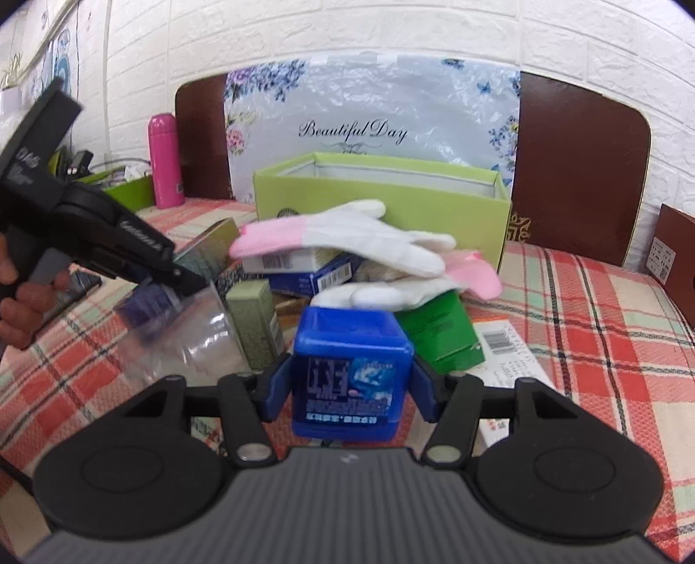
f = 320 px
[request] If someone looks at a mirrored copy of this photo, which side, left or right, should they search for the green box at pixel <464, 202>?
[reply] left
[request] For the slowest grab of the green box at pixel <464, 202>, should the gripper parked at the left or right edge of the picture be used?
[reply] left
